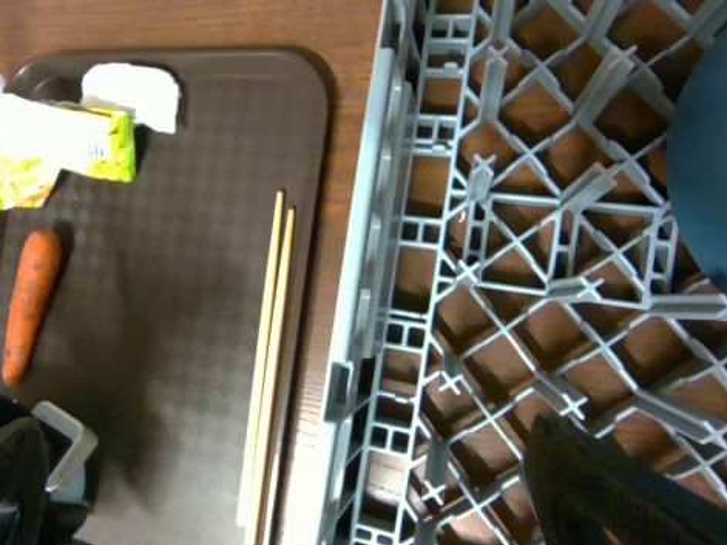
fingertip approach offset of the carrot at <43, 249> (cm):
30.1
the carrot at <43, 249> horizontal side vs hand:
left
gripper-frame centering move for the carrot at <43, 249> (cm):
left: 20.2, then down: 7.6
